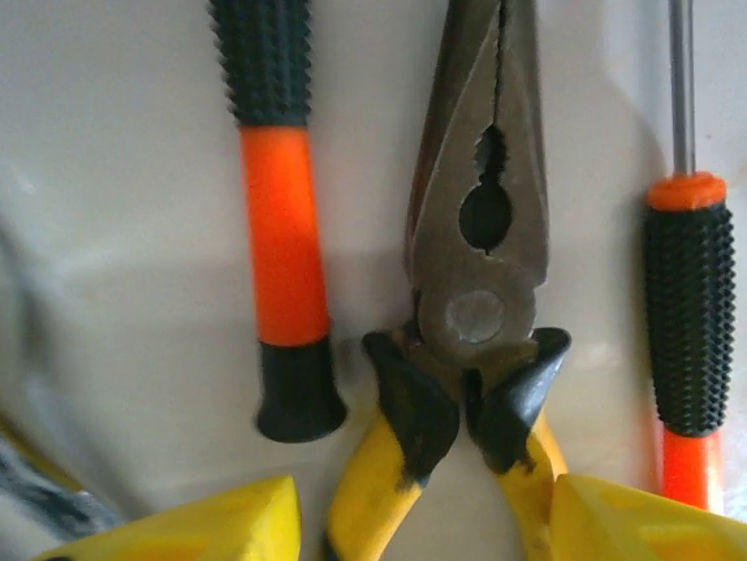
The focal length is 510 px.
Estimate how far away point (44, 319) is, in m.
0.09
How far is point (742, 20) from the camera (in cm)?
7.6
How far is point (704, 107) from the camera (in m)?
0.08
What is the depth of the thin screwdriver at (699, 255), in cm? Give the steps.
Actual size ≈ 1.4 cm
Edge pixels: (644, 257), (733, 254)
Size in the image = √((733 - 644)² + (257 - 254)²) = 89 px
Distance = focal length · actual size / size in the image = 510 · 1.4 / 89 = 8.0 cm
